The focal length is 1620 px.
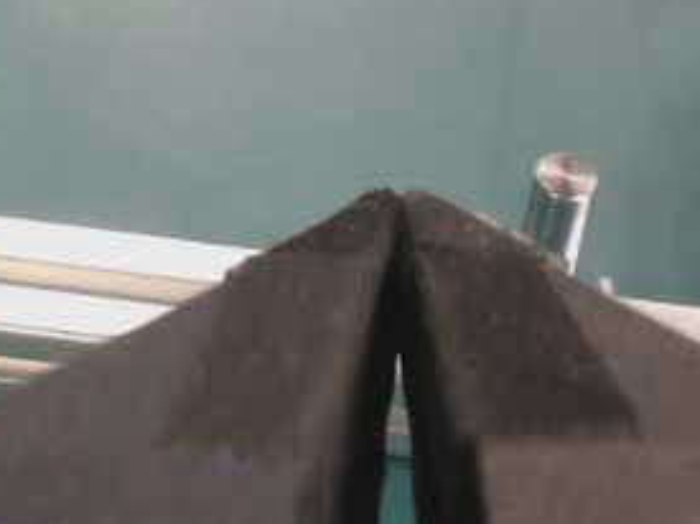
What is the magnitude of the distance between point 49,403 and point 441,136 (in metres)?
0.334

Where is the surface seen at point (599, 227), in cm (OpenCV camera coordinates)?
(6.2, -0.9, 40.5)

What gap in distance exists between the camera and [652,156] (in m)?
0.422

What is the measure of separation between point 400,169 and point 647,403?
32.4 centimetres

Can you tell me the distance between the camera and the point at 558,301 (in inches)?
4.41

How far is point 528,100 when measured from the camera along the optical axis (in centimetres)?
43.1

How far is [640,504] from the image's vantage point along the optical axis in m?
0.079

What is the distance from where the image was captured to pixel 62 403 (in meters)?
0.091

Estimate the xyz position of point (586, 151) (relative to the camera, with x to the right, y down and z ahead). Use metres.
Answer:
(0.062, -0.029, 0.421)

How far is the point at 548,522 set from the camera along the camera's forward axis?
3.06 inches

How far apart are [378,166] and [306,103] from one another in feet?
0.093

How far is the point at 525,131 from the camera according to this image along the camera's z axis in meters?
0.424

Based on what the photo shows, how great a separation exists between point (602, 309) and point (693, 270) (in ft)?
0.978

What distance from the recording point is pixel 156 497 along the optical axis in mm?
79

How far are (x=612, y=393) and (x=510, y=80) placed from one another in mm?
350

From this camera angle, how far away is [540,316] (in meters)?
0.109

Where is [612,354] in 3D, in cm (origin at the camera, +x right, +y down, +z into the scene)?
(1.6, 0.6, 9.9)
